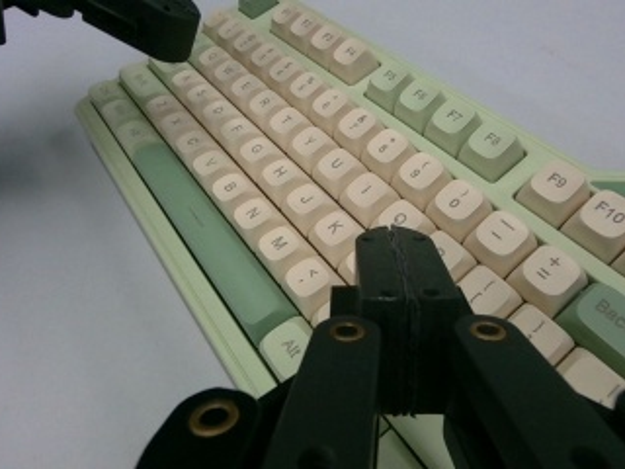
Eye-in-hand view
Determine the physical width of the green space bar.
17 millimeters
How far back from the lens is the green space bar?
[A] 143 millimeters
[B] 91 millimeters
[A] 143 millimeters
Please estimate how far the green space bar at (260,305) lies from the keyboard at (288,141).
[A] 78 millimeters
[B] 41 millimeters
[A] 78 millimeters
